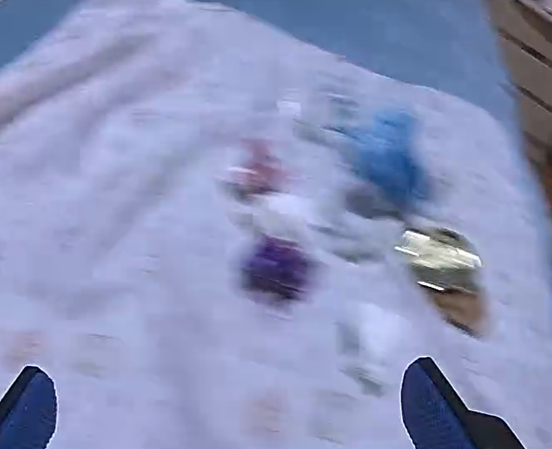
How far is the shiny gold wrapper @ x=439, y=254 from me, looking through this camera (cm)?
36.5 cm.
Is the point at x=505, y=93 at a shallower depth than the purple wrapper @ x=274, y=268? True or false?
False.
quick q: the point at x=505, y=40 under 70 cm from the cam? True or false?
False.
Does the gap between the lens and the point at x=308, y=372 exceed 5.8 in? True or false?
True.
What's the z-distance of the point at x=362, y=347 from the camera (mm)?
302 mm.
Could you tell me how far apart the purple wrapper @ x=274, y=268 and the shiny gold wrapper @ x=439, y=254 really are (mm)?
130 mm.
